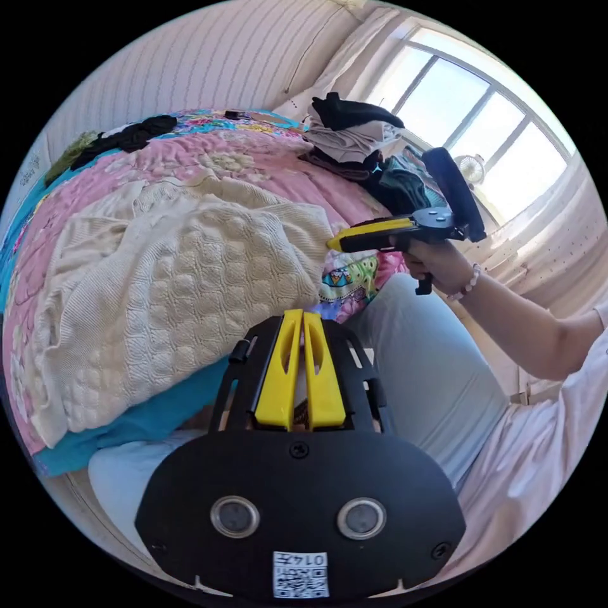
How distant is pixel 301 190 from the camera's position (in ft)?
1.180

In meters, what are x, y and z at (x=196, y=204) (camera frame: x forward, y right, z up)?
(0.238, -0.186, 0.182)

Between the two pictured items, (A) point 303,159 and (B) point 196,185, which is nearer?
(B) point 196,185

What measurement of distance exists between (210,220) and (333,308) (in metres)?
0.244

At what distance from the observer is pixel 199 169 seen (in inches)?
11.70

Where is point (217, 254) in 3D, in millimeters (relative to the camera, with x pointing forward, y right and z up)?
(171, -94, 59)

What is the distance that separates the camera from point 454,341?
0.778 feet

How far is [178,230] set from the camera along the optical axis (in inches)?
6.44

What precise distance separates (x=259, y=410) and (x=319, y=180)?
21.37 inches

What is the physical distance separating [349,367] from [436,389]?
24.5 cm

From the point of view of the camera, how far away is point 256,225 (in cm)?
18.7

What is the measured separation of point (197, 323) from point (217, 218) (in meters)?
0.123

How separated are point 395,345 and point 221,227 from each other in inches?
13.00

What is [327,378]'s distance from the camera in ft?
0.248

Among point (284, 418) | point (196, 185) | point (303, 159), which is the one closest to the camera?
point (284, 418)

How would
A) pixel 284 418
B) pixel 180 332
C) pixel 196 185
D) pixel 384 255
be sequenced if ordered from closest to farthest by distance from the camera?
1. pixel 284 418
2. pixel 180 332
3. pixel 196 185
4. pixel 384 255

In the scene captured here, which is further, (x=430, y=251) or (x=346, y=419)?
(x=430, y=251)

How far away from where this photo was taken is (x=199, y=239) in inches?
6.54

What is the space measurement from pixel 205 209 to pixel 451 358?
0.414 meters

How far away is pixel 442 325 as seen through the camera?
0.863ft

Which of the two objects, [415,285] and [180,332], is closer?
[180,332]

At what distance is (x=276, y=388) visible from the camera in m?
0.071

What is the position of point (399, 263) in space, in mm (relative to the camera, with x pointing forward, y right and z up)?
(412, 240, 121)
